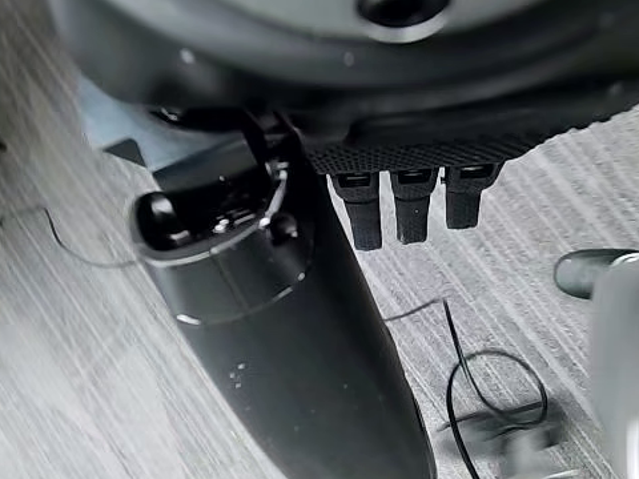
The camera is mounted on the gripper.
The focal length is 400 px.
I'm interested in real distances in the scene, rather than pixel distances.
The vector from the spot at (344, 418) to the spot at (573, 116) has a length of 7.3 cm.
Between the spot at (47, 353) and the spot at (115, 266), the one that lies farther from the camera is the spot at (47, 353).
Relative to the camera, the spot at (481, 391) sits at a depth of 62.0 cm.
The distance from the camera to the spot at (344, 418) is 8.6 cm.
